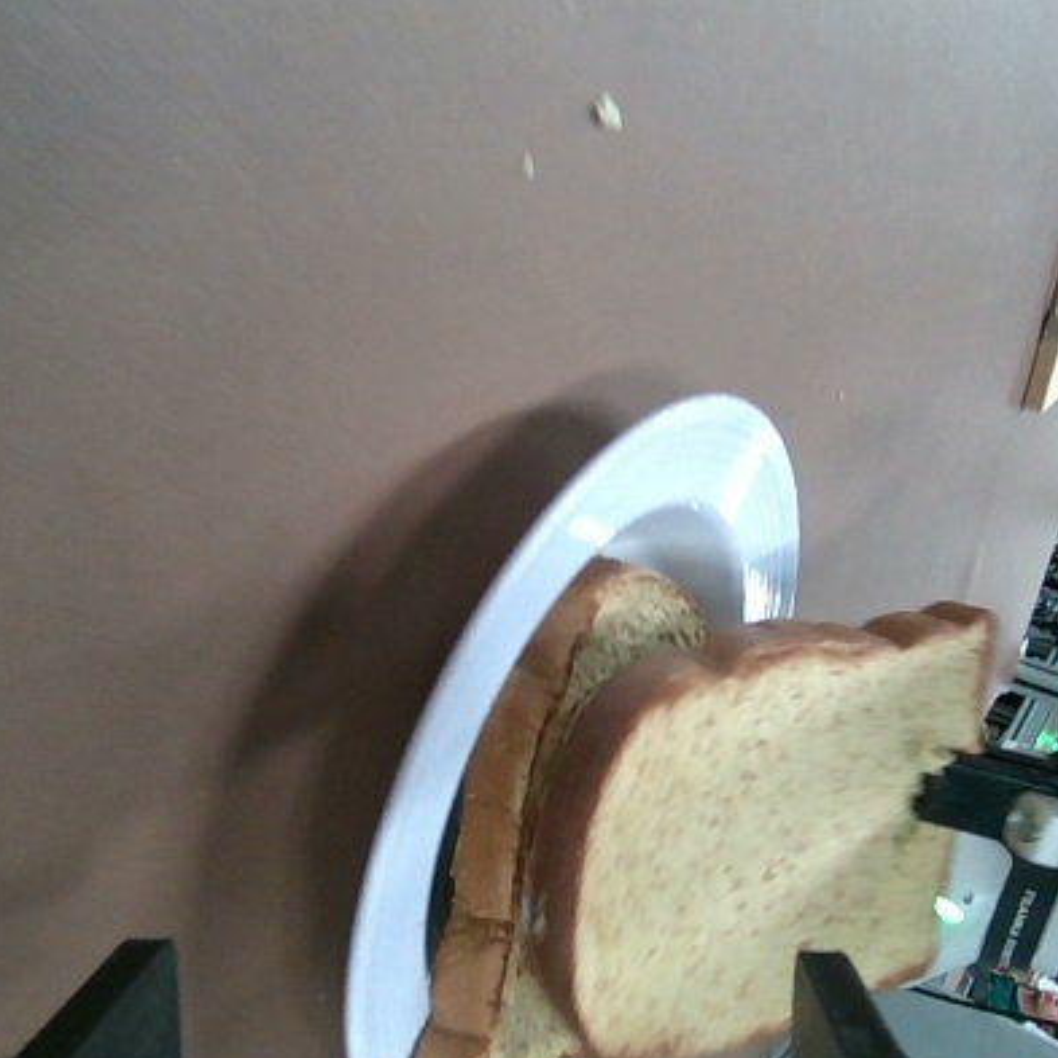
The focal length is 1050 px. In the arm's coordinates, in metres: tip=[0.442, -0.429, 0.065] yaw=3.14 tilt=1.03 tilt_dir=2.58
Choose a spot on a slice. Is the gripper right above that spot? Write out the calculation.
Slice: pixel (725, 822)
Going straight down, the gripper lands at: (181, 820)
Offset right in the picture ≈ 0.110 m
Offset up in the picture ≈ -0.053 m
Picture right, in the arm's axes = (cos(yaw), sin(yaw)) = (cos(3.14), sin(3.14)) = (-1.000, 0.002)
Picture up, in the arm's axes = (-sin(yaw), cos(yaw)) = (-0.002, -1.000)
Move = offset right × picture right + offset up × picture up = 0.110 × (-1.000, 0.002) + (-0.053) × (-0.002, -1.000) = (-0.110, 0.053) m
New position = tip + move = (0.442, -0.429) + (-0.110, 0.053) = (0.332, -0.376) m
Distance to move = √((-0.110)² + 0.053²) = 0.122 m
Lined up (within 0.02 m)? 0.122 ≥ 0.02, so no
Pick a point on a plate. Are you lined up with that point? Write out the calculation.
Plate: pixel (690, 494)
Going straight down, the gripper lands at: (181, 820)
Offset right in the picture ≈ 0.145 m
Offset up in the picture ≈ 0.019 m
Picture right, in the arm's axes = (cos(yaw), sin(yaw)) = (cos(3.14), sin(3.14)) = (-1.000, 0.002)
Picture up, in the arm's axes = (-sin(yaw), cos(yaw)) = (-0.002, -1.000)
Move = offset right × picture right + offset up × picture up = 0.145 × (-1.000, 0.002) + 0.019 × (-0.002, -1.000) = (-0.145, -0.019) m
New position = tip + move = (0.442, -0.429) + (-0.145, -0.019) = (0.297, -0.448) m
Distance to move = √((-0.145)² + (-0.019)²) = 0.146 m
Lined up (within 0.02 m)? 0.146 ≥ 0.02, so no
